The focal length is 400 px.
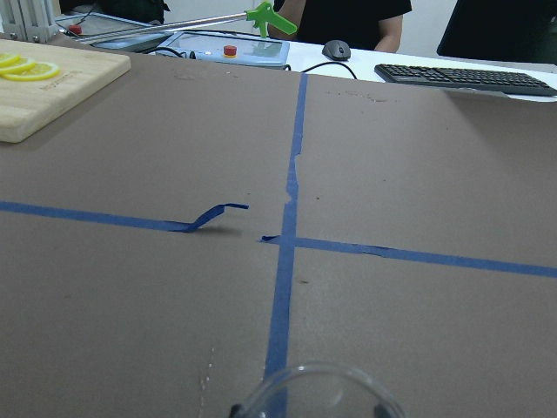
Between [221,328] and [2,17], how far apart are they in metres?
0.60

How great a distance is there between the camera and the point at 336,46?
110.1 cm

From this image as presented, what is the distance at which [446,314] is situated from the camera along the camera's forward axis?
0.23 meters

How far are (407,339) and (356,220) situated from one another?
10.6 centimetres

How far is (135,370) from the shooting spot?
0.606ft

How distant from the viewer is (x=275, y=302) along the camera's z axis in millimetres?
227

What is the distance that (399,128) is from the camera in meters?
0.46

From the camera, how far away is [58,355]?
0.19 m

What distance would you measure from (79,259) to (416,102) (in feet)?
1.52

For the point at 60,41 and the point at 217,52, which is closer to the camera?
the point at 60,41

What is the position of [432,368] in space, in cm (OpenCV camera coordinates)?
(7.7, 8.1, 20.2)

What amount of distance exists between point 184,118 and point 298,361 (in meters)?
0.30

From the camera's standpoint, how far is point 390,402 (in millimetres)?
183

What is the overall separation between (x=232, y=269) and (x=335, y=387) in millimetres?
92

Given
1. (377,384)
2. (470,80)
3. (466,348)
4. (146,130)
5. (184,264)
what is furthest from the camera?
(470,80)

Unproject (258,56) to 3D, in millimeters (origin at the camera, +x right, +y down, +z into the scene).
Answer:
(-48, -351, 933)

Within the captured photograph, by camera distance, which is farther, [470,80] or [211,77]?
[470,80]

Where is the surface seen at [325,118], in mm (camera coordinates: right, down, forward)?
(53, -102, 463)

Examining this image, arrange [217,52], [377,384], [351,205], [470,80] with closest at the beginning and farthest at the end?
1. [377,384]
2. [351,205]
3. [217,52]
4. [470,80]

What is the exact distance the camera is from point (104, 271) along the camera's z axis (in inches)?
9.20

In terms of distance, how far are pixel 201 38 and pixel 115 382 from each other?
977 millimetres

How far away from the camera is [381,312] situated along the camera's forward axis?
0.752 ft

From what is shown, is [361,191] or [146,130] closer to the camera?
[361,191]
